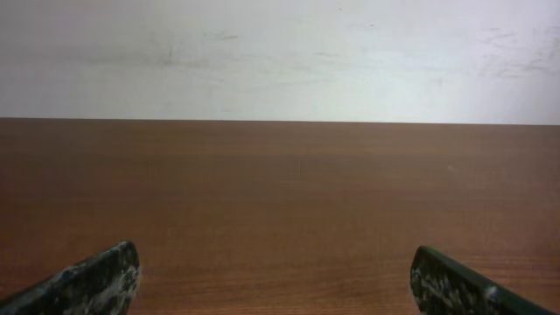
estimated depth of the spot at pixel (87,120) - 58.8 cm
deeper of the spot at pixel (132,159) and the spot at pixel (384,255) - the spot at pixel (132,159)
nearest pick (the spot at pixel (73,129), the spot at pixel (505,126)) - the spot at pixel (73,129)
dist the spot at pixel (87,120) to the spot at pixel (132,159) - 21.8 cm
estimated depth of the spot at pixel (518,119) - 67.2 cm
